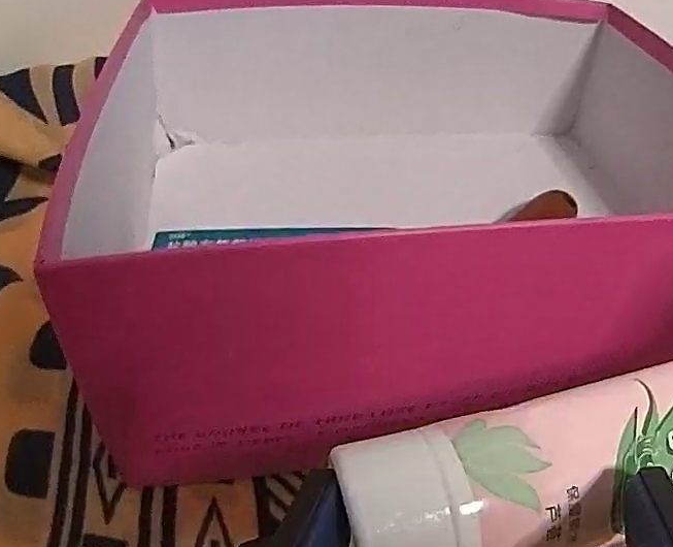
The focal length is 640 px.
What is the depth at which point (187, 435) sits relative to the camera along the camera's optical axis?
7.90 inches

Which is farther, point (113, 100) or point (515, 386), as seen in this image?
point (113, 100)

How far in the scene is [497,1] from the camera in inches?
13.88

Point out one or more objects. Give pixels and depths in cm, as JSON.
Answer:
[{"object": "magenta box", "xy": [447, 347], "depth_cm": 19.2}, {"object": "pink hand-cream tube", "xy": [571, 471], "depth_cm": 11.0}]

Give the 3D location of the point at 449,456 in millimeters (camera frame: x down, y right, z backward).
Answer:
(33, 20, -111)

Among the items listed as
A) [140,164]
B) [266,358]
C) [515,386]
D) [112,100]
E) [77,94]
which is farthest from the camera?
[77,94]

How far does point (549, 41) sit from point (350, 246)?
286 millimetres

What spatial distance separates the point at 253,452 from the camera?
213mm

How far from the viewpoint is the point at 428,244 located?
0.163 meters

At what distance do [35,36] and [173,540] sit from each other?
34.9cm

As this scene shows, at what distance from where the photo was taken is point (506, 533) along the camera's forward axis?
10.6 centimetres

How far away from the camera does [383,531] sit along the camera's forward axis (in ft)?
0.341

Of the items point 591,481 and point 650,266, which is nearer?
point 591,481

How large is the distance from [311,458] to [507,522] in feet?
0.406

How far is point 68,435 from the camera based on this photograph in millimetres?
235

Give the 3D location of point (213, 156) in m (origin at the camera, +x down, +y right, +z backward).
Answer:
(-0.071, -0.077, -0.382)

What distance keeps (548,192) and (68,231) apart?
0.250m

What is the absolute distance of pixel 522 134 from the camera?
0.419m
